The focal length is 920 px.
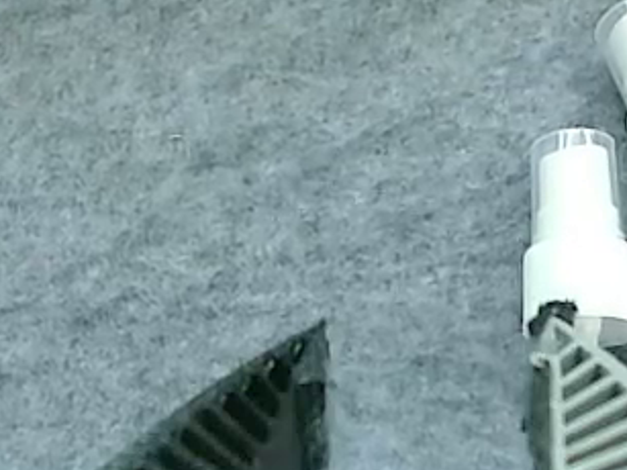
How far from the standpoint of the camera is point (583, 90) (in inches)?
8.18

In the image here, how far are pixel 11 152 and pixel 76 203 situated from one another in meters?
0.025

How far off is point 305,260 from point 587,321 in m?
0.066

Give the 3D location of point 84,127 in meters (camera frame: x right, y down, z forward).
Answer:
(-0.058, -0.027, 0.236)

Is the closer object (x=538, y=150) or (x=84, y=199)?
(x=538, y=150)

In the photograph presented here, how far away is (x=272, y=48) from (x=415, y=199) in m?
0.056

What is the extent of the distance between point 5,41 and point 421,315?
0.452ft

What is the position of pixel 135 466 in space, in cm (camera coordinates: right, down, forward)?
(-1.9, 2.5, 10.2)

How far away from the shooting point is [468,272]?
19.9cm

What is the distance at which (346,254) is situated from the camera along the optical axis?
207 millimetres

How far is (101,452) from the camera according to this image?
0.668 ft

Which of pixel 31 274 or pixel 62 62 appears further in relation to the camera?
pixel 62 62

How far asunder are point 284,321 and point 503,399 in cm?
5.0

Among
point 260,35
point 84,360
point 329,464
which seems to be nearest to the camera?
point 329,464

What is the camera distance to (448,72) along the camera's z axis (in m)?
0.218

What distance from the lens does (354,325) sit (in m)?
0.200

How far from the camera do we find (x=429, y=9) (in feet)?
0.739

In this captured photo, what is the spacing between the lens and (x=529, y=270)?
0.592 feet

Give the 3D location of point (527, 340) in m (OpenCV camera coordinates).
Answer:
(0.045, 0.022, 0.190)

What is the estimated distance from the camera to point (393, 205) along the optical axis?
8.21 inches

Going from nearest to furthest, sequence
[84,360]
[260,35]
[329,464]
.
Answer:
[329,464] < [84,360] < [260,35]

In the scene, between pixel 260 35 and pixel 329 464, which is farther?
pixel 260 35
